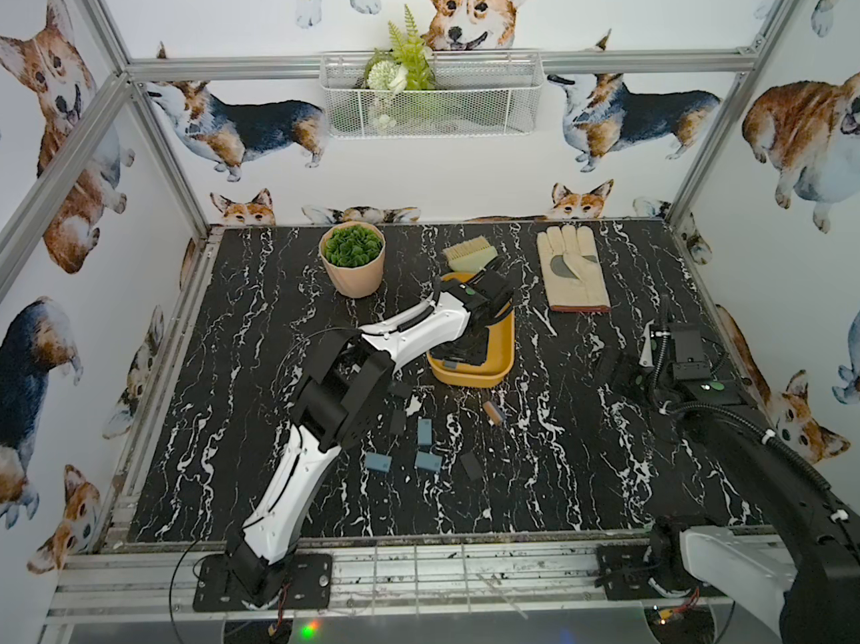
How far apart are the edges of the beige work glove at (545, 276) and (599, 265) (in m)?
0.129
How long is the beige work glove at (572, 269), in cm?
24.1
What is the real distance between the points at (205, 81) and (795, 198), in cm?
112.9
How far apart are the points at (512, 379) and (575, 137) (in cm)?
54.6
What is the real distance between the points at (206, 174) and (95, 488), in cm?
66.7
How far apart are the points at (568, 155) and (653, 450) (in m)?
0.630
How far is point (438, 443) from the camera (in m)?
0.888
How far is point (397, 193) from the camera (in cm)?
122.9
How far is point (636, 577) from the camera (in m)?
0.750
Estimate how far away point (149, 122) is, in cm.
101.0
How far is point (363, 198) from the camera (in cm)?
122.6
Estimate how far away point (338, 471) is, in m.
0.864
